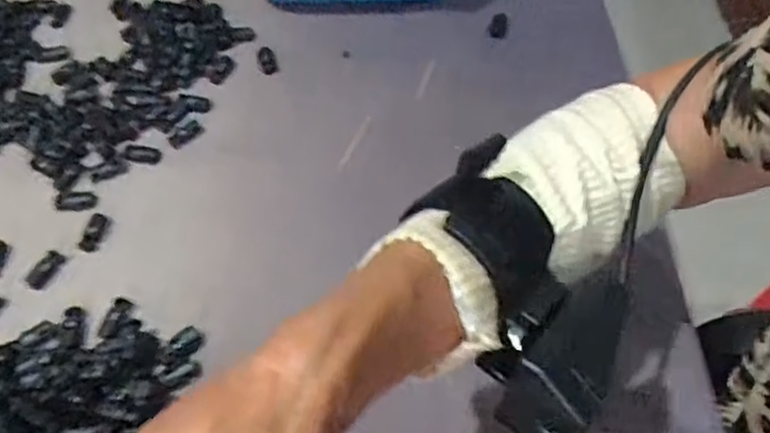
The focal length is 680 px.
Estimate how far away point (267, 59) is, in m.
0.583
